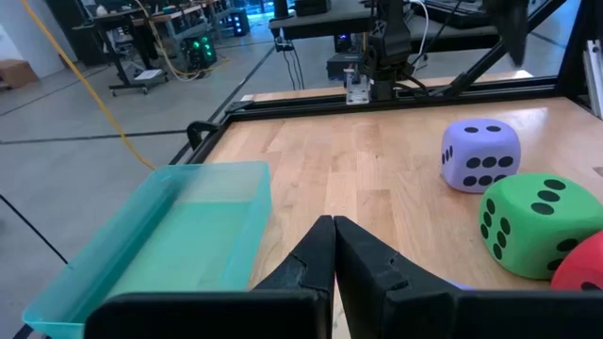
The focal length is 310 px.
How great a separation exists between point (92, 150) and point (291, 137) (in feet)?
9.103

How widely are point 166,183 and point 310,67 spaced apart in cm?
352.2

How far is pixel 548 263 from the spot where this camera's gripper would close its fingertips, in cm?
28.3

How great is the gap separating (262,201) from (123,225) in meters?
0.181

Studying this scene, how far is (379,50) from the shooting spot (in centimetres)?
60.8

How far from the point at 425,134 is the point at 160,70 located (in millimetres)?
4437

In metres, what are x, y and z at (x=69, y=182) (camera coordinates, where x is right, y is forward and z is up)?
(-1.773, 2.280, -0.072)

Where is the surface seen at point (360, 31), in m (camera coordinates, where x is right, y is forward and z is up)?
(0.182, 0.982, 0.457)

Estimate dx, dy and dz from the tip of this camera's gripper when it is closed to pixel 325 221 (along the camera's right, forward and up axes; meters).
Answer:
(-0.003, -0.009, 0.003)

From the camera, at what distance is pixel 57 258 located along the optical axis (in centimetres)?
162.2

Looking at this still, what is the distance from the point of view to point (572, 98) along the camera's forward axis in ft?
1.930

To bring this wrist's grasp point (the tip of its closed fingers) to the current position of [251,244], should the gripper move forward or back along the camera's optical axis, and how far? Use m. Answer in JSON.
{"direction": "forward", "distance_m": 0.254}

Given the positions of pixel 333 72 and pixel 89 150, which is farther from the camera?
pixel 333 72

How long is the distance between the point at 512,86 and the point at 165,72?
441.9 cm

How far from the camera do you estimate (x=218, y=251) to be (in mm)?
393

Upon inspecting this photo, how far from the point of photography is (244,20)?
18.449ft

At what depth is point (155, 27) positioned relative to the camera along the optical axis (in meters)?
4.062

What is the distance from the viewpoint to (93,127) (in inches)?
123.83

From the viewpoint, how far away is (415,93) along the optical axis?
2.201 feet

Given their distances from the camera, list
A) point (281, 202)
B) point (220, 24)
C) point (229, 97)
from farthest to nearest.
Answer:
point (220, 24)
point (229, 97)
point (281, 202)

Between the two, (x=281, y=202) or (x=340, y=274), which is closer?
(x=340, y=274)

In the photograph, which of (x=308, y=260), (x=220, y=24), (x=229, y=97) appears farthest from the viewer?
(x=220, y=24)

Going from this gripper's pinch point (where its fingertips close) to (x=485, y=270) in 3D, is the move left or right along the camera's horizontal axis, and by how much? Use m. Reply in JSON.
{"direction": "right", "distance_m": 0.181}

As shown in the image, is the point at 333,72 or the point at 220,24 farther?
the point at 220,24

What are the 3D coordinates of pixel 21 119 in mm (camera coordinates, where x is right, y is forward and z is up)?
(-3484, 3719, 660)

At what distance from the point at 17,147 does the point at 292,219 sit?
150.87 inches

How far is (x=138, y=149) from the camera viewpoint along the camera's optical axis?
101.72 inches
